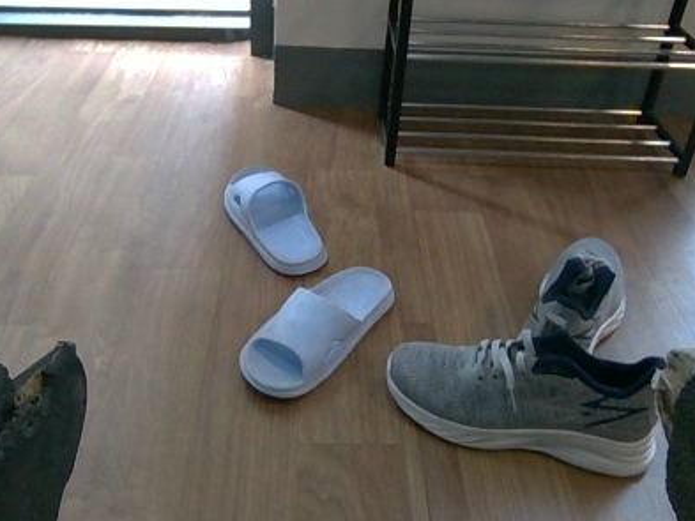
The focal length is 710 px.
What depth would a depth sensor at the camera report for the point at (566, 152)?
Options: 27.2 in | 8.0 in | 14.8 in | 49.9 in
49.9 in
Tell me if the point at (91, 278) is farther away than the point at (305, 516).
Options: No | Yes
Yes
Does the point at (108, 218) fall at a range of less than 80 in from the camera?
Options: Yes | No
Yes
